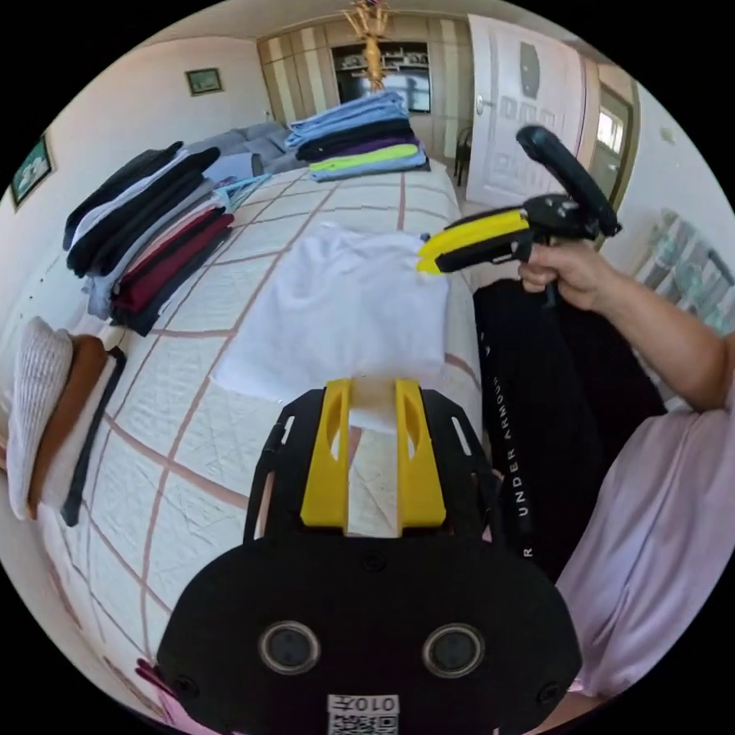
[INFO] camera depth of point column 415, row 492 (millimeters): 66
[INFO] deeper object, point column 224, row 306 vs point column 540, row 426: point column 224, row 306
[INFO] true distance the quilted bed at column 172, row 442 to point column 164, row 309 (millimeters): 341
